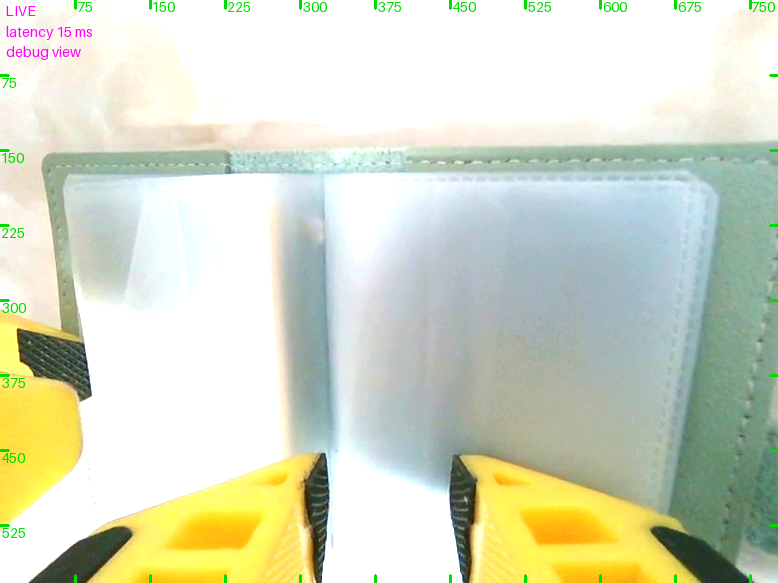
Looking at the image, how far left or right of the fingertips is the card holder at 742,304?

5.3 cm to the right

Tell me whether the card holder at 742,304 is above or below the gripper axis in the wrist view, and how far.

4.0 cm up

